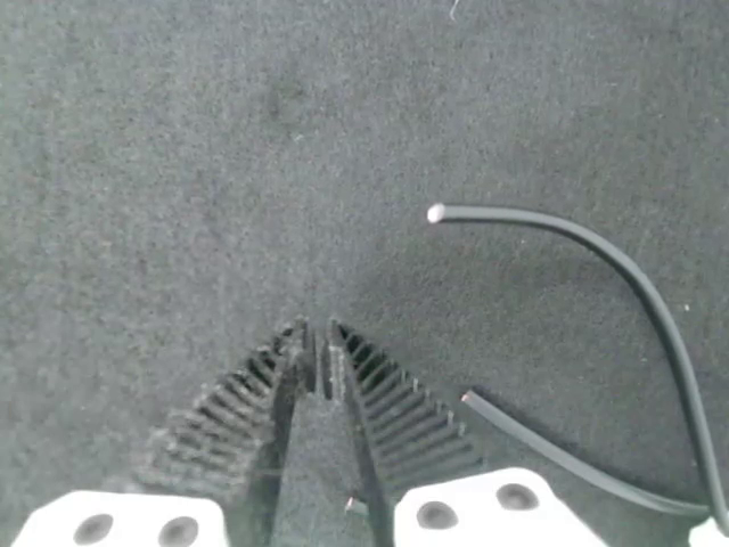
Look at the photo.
**Report the depth value at the point at column 465, row 488.**
Maybe 3.0 in.

**Estimate depth: the point at column 580, row 152.**
It's 5.4 in away.

**What distance is there between the point at column 580, row 422 and the point at column 22, row 334?**
About 6.2 in, straight-line.

**Looking at this photo, what's the depth of the point at column 628, row 320?**
5.6 in from the camera.

**Compute the norm of the vector from the point at column 115, row 454 to the point at column 465, row 488.**
It comes to 4.5 in.

**What's the distance to the point at column 580, row 422 from the camera position?**
Roughly 5.8 in.

